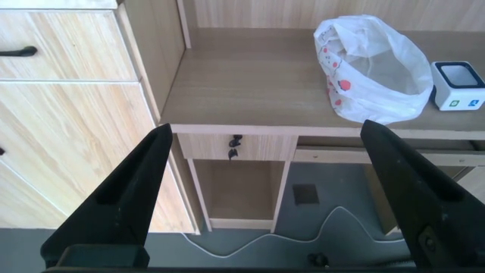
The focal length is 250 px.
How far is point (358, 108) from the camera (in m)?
0.543
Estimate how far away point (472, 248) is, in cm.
6.9
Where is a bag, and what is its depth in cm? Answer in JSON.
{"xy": [371, 68], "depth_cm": 68.7}
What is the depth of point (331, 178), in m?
1.215
